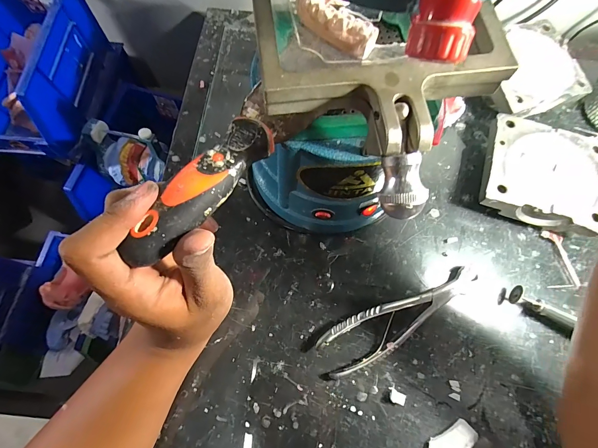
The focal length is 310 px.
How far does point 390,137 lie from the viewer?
0.149m

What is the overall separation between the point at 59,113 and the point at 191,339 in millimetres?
374

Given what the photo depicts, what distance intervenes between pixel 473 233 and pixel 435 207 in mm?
50

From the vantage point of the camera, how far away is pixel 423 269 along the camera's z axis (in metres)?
0.341

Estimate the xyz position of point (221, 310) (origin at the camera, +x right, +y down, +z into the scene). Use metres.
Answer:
(-0.056, 0.062, 0.220)

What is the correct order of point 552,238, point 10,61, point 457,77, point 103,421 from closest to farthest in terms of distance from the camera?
1. point 457,77
2. point 103,421
3. point 552,238
4. point 10,61

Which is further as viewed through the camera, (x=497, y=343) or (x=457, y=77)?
(x=497, y=343)

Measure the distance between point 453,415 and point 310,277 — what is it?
19.0cm

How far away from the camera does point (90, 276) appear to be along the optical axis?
15.4cm

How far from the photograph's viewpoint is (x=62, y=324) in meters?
0.429

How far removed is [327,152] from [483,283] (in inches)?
9.87

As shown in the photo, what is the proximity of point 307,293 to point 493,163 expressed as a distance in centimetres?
25.0

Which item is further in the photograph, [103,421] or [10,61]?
[10,61]

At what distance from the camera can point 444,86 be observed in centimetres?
16.6

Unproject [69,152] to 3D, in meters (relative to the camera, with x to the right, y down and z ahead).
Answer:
(-0.316, -0.098, 0.420)

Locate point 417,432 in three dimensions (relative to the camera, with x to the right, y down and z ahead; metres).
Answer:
(0.113, 0.198, 0.289)

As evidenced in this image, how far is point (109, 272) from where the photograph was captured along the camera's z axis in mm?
160

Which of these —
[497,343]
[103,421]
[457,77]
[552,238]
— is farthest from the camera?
[552,238]

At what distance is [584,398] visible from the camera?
21.8cm

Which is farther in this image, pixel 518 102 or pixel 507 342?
pixel 518 102

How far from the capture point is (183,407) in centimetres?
29.2

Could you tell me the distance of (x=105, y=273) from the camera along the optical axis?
15.8 cm

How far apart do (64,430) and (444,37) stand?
350 mm
